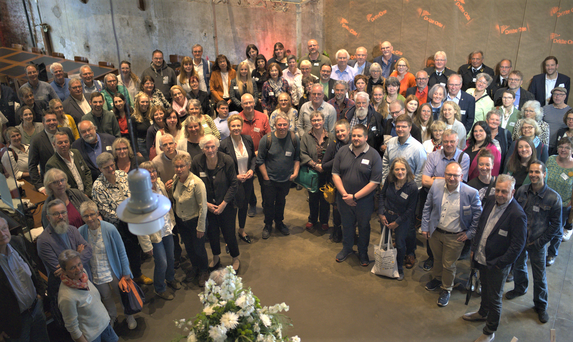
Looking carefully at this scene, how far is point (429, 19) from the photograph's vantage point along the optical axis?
7918 mm

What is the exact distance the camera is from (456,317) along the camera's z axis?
12.5ft

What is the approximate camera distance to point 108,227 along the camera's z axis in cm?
342

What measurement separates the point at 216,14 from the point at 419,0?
16.2ft

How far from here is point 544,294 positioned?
12.4ft

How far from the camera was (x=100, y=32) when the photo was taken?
9703 mm

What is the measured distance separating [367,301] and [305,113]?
2767 millimetres

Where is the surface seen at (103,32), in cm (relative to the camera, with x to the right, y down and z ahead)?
(-477, -360, 967)

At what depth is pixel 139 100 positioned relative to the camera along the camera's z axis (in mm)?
5371

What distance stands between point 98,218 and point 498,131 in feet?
15.6

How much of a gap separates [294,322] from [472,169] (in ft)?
8.82

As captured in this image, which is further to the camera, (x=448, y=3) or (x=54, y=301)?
(x=448, y=3)

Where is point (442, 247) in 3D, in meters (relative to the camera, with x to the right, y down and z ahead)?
(1.69, 0.82, 4.02)

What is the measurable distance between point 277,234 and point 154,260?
1894 millimetres

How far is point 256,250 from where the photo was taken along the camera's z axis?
16.3 ft

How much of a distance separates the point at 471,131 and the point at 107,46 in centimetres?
912

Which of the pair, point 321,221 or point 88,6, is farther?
point 88,6

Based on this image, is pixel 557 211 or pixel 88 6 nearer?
pixel 557 211

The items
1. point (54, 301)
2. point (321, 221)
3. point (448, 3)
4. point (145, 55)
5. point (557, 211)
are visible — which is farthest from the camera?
point (145, 55)

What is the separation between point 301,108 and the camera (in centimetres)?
557

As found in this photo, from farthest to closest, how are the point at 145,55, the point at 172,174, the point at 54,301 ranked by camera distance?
the point at 145,55 > the point at 172,174 > the point at 54,301

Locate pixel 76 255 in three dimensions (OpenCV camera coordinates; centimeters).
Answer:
(-169, 68, 299)

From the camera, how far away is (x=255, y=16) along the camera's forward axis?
395 inches
